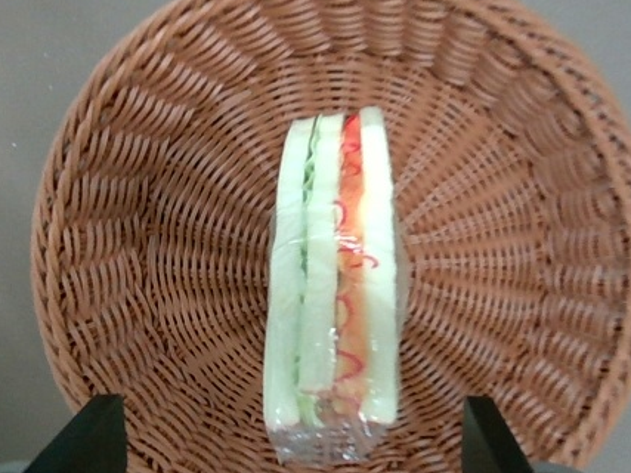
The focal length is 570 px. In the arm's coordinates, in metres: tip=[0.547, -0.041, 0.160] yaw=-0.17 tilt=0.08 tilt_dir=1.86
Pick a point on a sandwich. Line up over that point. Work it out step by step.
Sandwich: at (337, 287)
Going straight down, the gripper lands at: (308, 362)
Gap right in the picture ~ 0.009 m
Gap up in the picture ~ 0.022 m
Picture right, in the arm's axes = (cos(yaw), sin(yaw)) = (cos(-0.17), sin(-0.17)) = (0.986, -0.169)
Picture up, in the arm's axes = (-sin(yaw), cos(yaw)) = (0.169, 0.986)
Move = gap right * picture right + gap up * picture up = 0.009 * (0.986, -0.169) + 0.022 * (0.169, 0.986) = (0.013, 0.020) m
New position = tip + move = (0.547, -0.041) + (0.013, 0.020) = (0.560, -0.021) m
Length of the move = sqrt(0.013**2 + 0.020**2) = 0.024 m
Lined up to begin with (within 0.02 m)? 0.024 >= 0.02, so no
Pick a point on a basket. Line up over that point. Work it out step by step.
Basket: at (529, 154)
Going straight down, the gripper lands at: (308, 362)
Gap right in the picture ~ 0.107 m
Gap up in the picture ~ 0.071 m
Picture right, in the arm's axes = (cos(yaw), sin(yaw)) = (cos(-0.17), sin(-0.17)) = (0.986, -0.169)
Picture up, in the arm's axes = (-sin(yaw), cos(yaw)) = (0.169, 0.986)
Move = gap right * picture right + gap up * picture up = 0.107 * (0.986, -0.169) + 0.071 * (0.169, 0.986) = (0.118, 0.052) m
New position = tip + move = (0.547, -0.041) + (0.118, 0.052) = (0.665, 0.011) m
Length of the move = sqrt(0.118**2 + 0.052**2) = 0.129 m
Lined up to begin with (within 0.02 m)? 0.129 >= 0.02, so no
